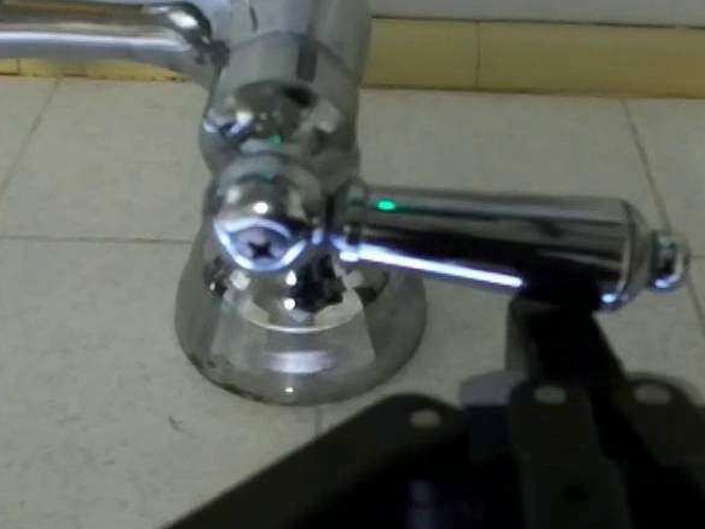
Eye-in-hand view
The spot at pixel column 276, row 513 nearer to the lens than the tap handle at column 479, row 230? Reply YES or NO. YES
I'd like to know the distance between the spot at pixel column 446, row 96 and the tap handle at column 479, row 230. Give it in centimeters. around 21.3 centimetres
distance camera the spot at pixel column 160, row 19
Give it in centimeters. around 18.6 centimetres
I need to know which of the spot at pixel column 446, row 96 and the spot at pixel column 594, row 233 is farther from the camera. the spot at pixel column 446, row 96
